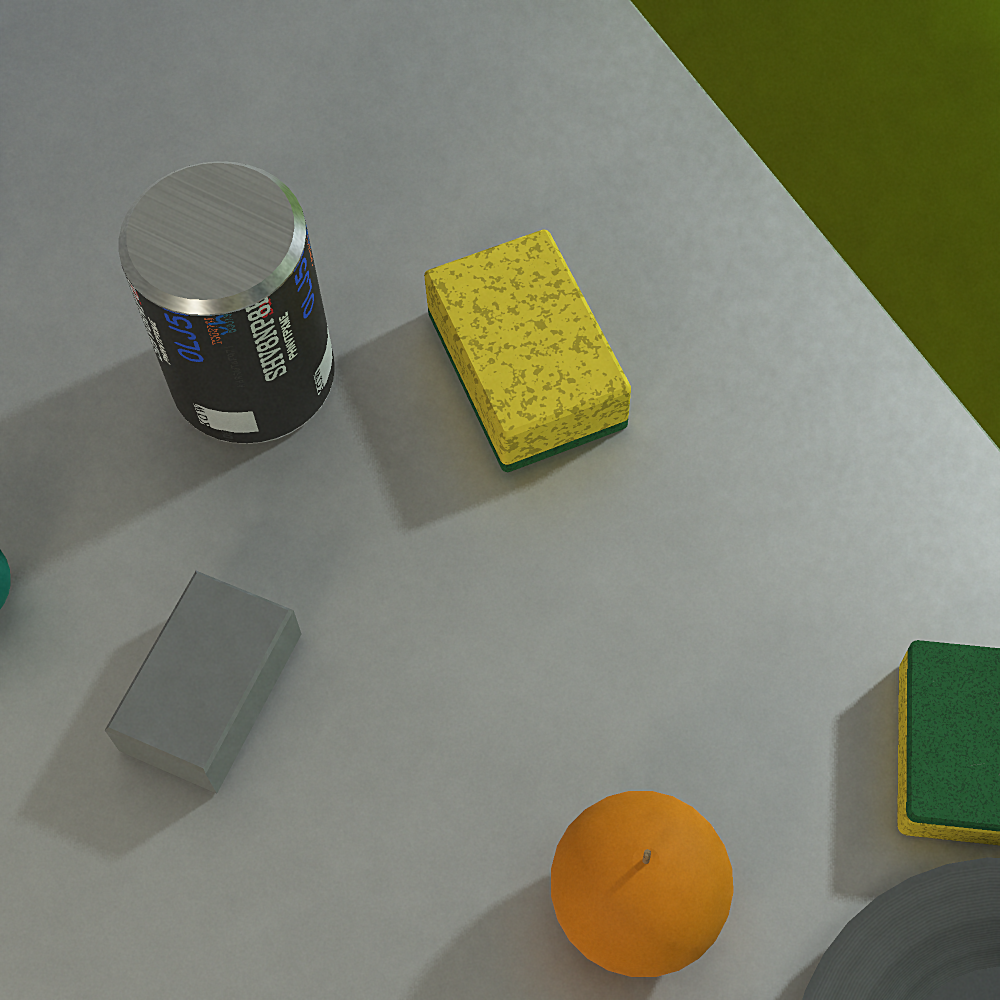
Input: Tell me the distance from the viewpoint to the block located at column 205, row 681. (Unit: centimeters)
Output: The z-distance from the camera to the block located at column 205, row 681 is 65.3 centimeters.
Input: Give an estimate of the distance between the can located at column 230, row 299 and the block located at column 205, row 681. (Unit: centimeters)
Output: From the can located at column 230, row 299 to the block located at column 205, row 681 it is 14.9 centimeters.
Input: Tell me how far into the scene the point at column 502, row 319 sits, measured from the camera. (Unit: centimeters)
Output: The estimated depth of the point at column 502, row 319 from the camera is 72.0 centimeters.
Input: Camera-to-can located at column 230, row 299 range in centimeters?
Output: The depth of the can located at column 230, row 299 is 63.7 centimeters.
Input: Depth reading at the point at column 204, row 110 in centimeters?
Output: From the lens, the point at column 204, row 110 is about 82.0 centimeters away.
